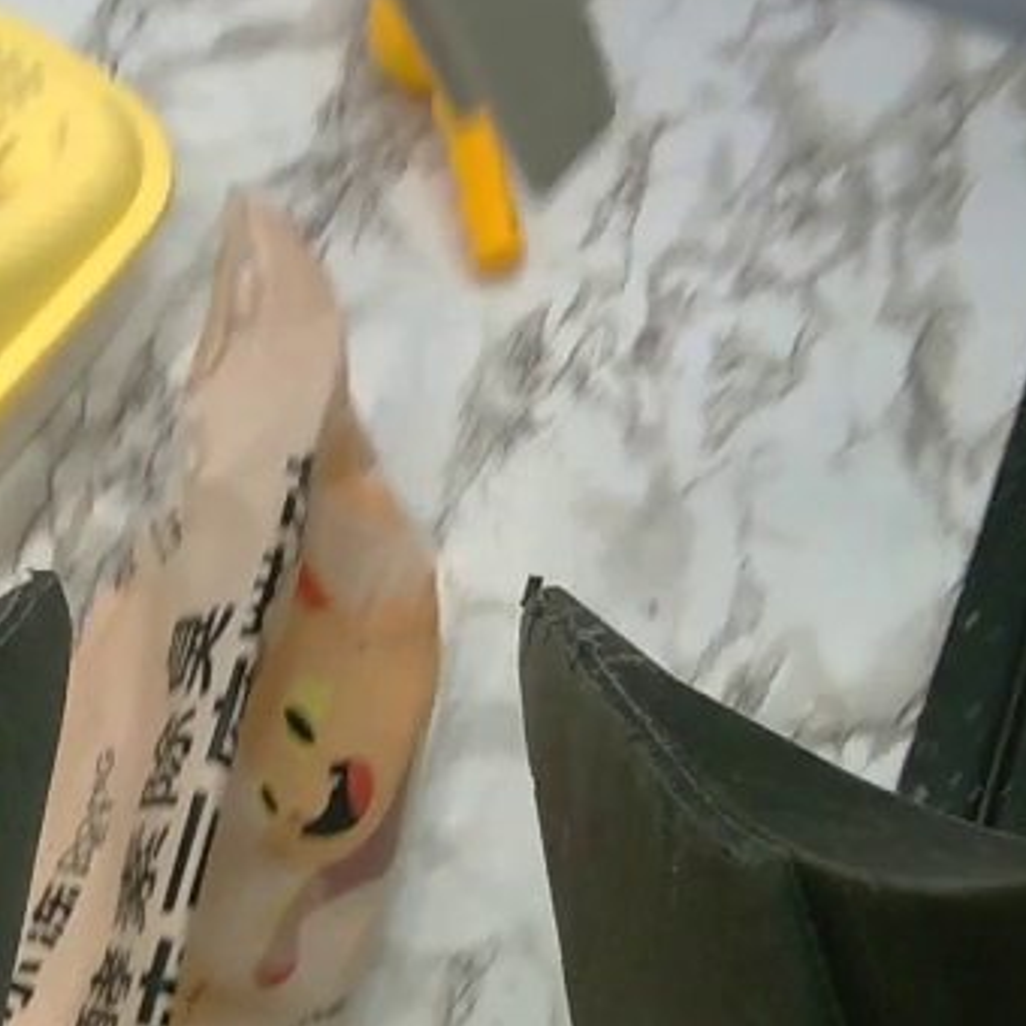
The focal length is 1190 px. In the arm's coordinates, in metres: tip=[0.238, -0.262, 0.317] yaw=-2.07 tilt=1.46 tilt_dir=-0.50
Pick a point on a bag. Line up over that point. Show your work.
Bag: at (264, 861)
Going straight down, the gripper lands at: (322, 956)
Offset right in the picture ≈ -0.015 m
Offset up in the picture ≈ 0.018 m
Picture right, in the arm's axes = (cos(yaw), sin(yaw)) = (cos(-2.07), sin(-2.07)) = (-0.479, -0.878)
Picture up, in the arm's axes = (-sin(yaw), cos(yaw)) = (0.878, -0.479)
Move = offset right × picture right + offset up × picture up = -0.015 × (-0.479, -0.878) + 0.018 × (0.878, -0.479) = (0.023, 0.005) m
Target = tip + move = (0.238, -0.262) + (0.023, 0.005) = (0.261, -0.257) m
Distance to move = √(0.023² + 0.005²) = 0.024 m
Lined up before the move (within 0.02 m)? 0.024 ≥ 0.02, so no
